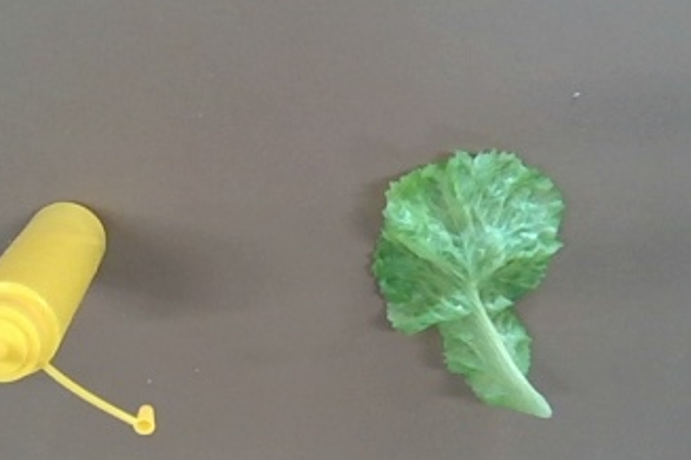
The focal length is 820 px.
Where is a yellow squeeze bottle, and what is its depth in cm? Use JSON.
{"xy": [11, 319], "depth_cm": 35.5}
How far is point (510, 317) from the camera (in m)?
0.51
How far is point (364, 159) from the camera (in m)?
0.48
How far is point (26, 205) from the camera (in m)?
0.49
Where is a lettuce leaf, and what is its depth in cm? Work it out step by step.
Position in the image: (465, 243)
Opposite edges: (459, 373), (473, 154)
Size in the image = √((473 - 459)² + (373 - 154)²) = 219 px
Real size ≈ 13.7 cm
Distance = focal length × real size / size in the image = 820 × 13.7 / 219 = 51.3 cm
